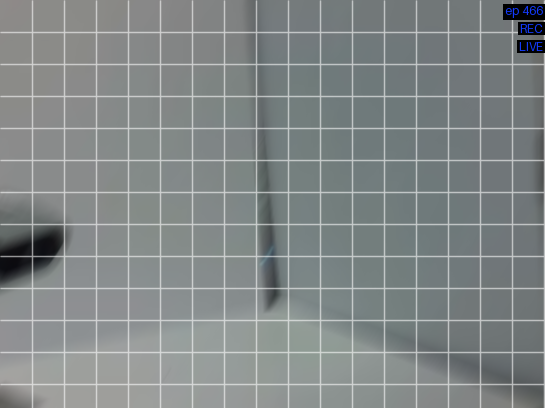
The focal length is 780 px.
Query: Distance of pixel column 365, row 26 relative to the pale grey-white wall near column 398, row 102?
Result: Just about 8.1 centimeters.
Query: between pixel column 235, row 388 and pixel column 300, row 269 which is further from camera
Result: Pixel column 300, row 269 is more distant.
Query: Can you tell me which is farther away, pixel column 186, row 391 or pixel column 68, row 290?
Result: Pixel column 68, row 290 is farther.
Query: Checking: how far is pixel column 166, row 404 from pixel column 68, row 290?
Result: Roughly 22.1 centimeters.
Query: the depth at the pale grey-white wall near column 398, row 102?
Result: Around 69.2 centimeters.
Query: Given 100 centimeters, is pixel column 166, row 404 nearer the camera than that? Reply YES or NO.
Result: YES
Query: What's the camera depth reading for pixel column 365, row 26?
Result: Approximately 71.6 centimeters.
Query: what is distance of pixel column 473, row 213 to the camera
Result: That's 63.3 centimeters.
